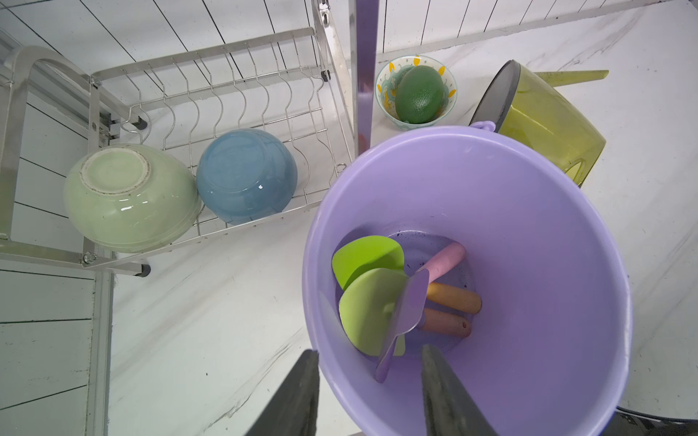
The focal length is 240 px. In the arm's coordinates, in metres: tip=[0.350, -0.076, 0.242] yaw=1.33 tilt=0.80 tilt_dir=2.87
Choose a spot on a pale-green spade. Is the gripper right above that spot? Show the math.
Pale-green spade: pixel (368, 309)
Spot straight below the gripper: (356, 324)
Error right in the picture: about 0.010 m
Error up in the picture: about 0.017 m
Picture right, in the arm's axes = (cos(yaw), sin(yaw)) = (cos(1.33), sin(1.33)) = (0.238, 0.971)
Picture up, in the arm's axes = (-sin(yaw), cos(yaw)) = (-0.971, 0.238)
Move = error right * picture right + error up * picture up = 0.010 * (0.238, 0.971) + 0.017 * (-0.971, 0.238) = (-0.014, 0.014) m
New position = tip + move = (0.350, -0.076) + (-0.014, 0.014) = (0.336, -0.062) m
Distance to move = sqrt((-0.014)^2 + 0.014^2) = 0.01980 m
Lined up (within 0.02 m)? 0.01980 < 0.02, so yes
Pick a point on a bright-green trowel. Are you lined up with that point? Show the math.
Bright-green trowel: pixel (366, 256)
Spot straight below the gripper: (356, 324)
Error right in the picture: about 0.009 m
Error up in the picture: about 0.060 m
Picture right, in the arm's axes = (cos(yaw), sin(yaw)) = (cos(1.33), sin(1.33)) = (0.238, 0.971)
Picture up, in the arm's axes = (-sin(yaw), cos(yaw)) = (-0.971, 0.238)
Move = error right * picture right + error up * picture up = 0.009 * (0.238, 0.971) + 0.060 * (-0.971, 0.238) = (-0.056, 0.023) m
New position = tip + move = (0.350, -0.076) + (-0.056, 0.023) = (0.294, -0.053) m
Distance to move = sqrt((-0.056)^2 + 0.023^2) = 0.061 m
Lined up (within 0.02 m)? 0.061 >= 0.02, so no
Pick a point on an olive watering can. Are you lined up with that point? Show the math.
Olive watering can: pixel (547, 124)
Spot straight below the gripper: (356, 324)
Error right in the picture: about 0.217 m
Error up in the picture: about 0.205 m
Picture right, in the arm's axes = (cos(yaw), sin(yaw)) = (cos(1.33), sin(1.33)) = (0.238, 0.971)
Picture up, in the arm's axes = (-sin(yaw), cos(yaw)) = (-0.971, 0.238)
Move = error right * picture right + error up * picture up = 0.217 * (0.238, 0.971) + 0.205 * (-0.971, 0.238) = (-0.147, 0.259) m
New position = tip + move = (0.350, -0.076) + (-0.147, 0.259) = (0.203, 0.183) m
Distance to move = sqrt((-0.147)^2 + 0.259^2) = 0.298 m
Lined up (within 0.02 m)? 0.298 >= 0.02, so no
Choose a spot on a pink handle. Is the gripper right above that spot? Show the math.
Pink handle: pixel (445, 258)
Spot straight below the gripper: (356, 324)
Error right in the picture: about 0.103 m
Error up in the picture: about 0.070 m
Picture right, in the arm's axes = (cos(yaw), sin(yaw)) = (cos(1.33), sin(1.33)) = (0.238, 0.971)
Picture up, in the arm's axes = (-sin(yaw), cos(yaw)) = (-0.971, 0.238)
Move = error right * picture right + error up * picture up = 0.103 * (0.238, 0.971) + 0.070 * (-0.971, 0.238) = (-0.043, 0.117) m
New position = tip + move = (0.350, -0.076) + (-0.043, 0.117) = (0.307, 0.041) m
Distance to move = sqrt((-0.043)^2 + 0.117^2) = 0.125 m
Lined up (within 0.02 m)? 0.125 >= 0.02, so no
